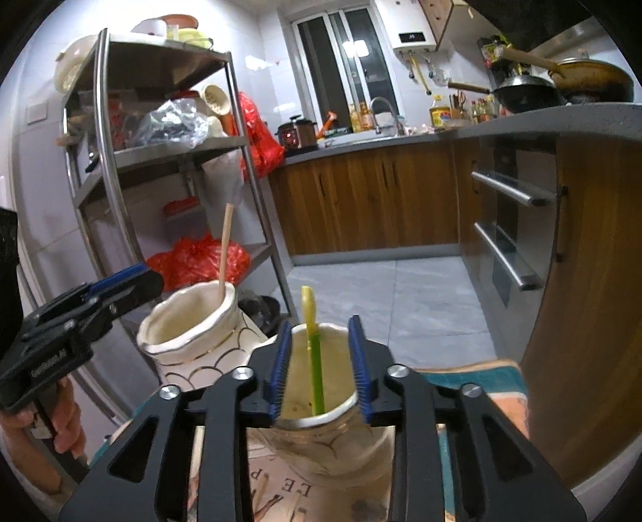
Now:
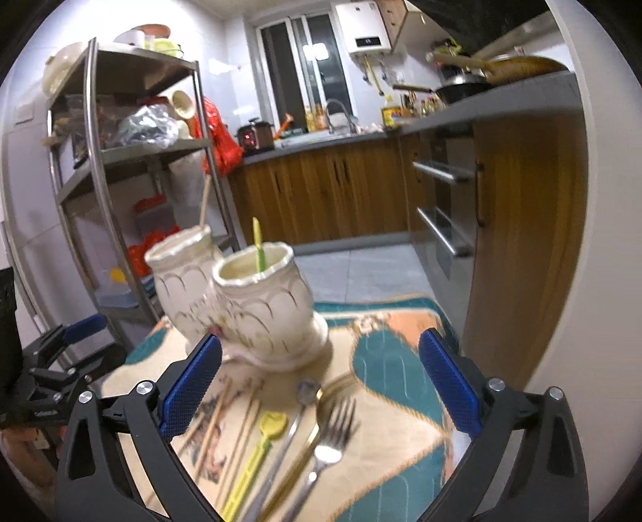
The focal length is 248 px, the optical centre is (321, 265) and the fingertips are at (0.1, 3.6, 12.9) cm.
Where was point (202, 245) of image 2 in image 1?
[220, 330]
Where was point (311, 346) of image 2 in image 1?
[377, 466]
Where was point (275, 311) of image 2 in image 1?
[340, 451]
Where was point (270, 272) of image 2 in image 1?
[337, 413]
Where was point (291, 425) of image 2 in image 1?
out of view
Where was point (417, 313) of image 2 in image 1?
[505, 396]
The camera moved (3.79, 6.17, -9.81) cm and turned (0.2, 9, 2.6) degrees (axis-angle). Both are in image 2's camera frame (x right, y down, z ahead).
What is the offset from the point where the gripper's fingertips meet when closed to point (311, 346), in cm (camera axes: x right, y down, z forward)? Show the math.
Match in image 1: (377, 466)
Lens distortion: too large to triangulate
Depth by eye ≈ 24.2 cm
Right of the camera ≈ -1.1 cm
Down from the camera ≈ 8.3 cm
From the fingertips = (right, down, depth) - fingertips = (-1.1, 8.3, 24.2) - (0.1, 3.6, 12.9) = (-1.2, 4.7, 11.3) cm
Between the fingers? no
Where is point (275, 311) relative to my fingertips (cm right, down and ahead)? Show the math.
Match in image 1: (340, 451)
Lens distortion: too large to triangulate
Depth by eye ≈ 20.4 cm
Right of the camera ≈ -3.9 cm
Down from the camera ≈ 3.9 cm
From the fingertips = (right, down, depth) - fingertips = (-3.9, 3.9, 20.4) - (0.1, 3.6, 12.9) = (-4.0, 0.3, 7.5) cm
Between the fingers? no
